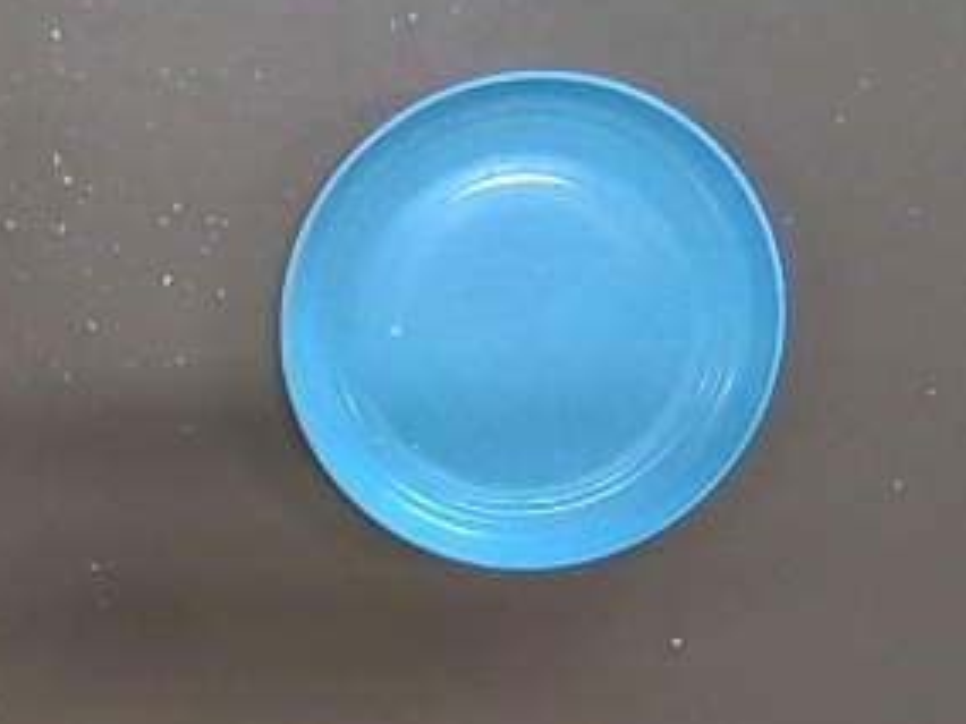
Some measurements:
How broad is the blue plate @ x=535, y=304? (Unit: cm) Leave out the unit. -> 19.7
